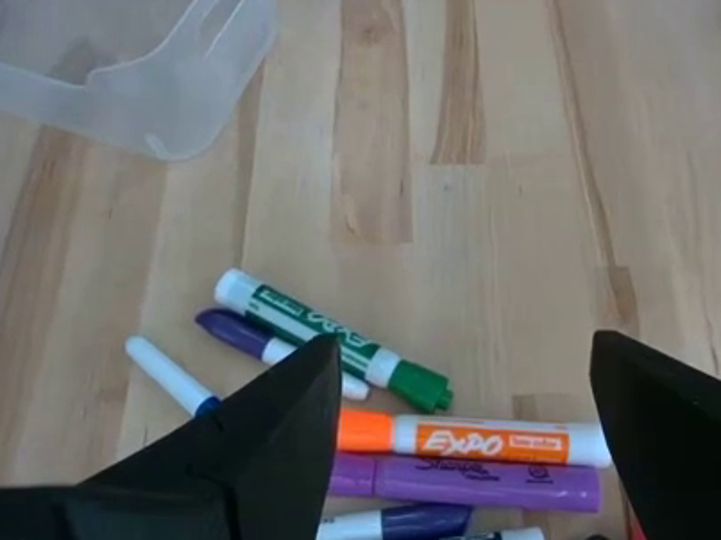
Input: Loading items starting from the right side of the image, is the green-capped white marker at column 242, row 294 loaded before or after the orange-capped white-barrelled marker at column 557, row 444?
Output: After.
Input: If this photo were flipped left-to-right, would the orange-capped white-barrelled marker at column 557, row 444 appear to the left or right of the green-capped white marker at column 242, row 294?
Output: Left.
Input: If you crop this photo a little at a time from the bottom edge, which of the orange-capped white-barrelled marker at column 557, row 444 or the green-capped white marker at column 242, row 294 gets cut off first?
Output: The orange-capped white-barrelled marker.
